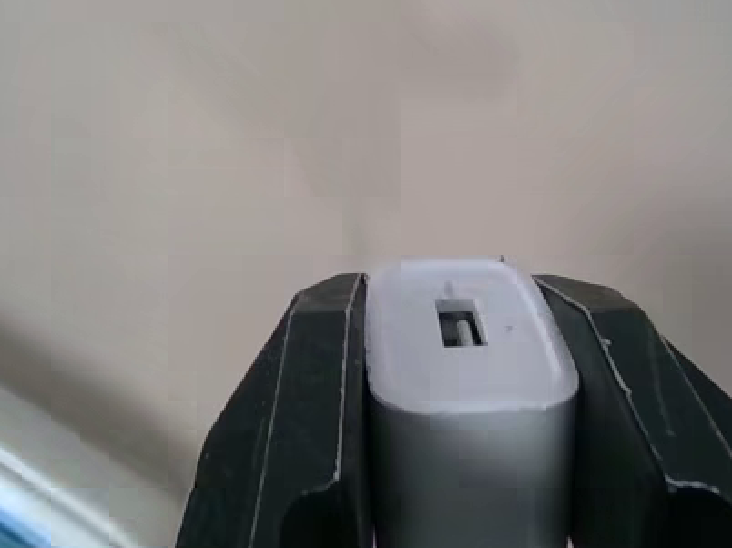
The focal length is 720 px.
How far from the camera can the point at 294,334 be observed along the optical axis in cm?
7.7

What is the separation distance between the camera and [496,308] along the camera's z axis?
84mm

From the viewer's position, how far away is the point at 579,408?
0.244 ft

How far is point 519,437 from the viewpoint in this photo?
2.81 inches

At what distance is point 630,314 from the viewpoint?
7.7 cm

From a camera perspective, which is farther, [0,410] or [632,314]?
[0,410]

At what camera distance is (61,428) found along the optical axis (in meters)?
0.215

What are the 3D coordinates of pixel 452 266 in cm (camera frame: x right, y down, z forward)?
(1.2, -0.1, 9.8)

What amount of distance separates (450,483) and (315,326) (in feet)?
0.069

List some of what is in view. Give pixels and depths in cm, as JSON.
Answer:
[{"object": "white charger", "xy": [470, 406], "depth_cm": 7.1}]

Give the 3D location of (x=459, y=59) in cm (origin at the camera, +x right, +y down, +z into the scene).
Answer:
(2.8, -6.4, 20.9)

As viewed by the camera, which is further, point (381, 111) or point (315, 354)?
point (381, 111)

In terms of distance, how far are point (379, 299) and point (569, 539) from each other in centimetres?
3.4

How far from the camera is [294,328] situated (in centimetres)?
7.8

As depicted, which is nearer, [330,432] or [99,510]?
[330,432]

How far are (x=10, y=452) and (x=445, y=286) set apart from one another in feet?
0.573

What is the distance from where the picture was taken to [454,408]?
7.0 cm

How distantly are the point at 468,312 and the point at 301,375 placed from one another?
0.97 inches
